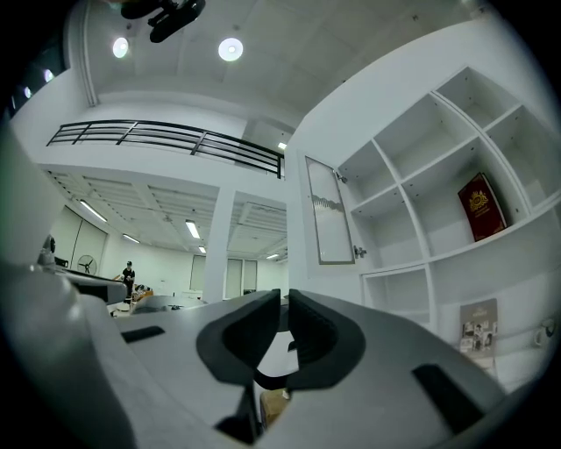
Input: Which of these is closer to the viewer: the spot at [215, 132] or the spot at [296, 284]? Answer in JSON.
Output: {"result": "spot at [296, 284]"}
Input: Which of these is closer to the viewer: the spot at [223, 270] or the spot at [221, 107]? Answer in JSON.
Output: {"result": "spot at [223, 270]"}
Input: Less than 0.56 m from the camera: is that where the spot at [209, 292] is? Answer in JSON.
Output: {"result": false}
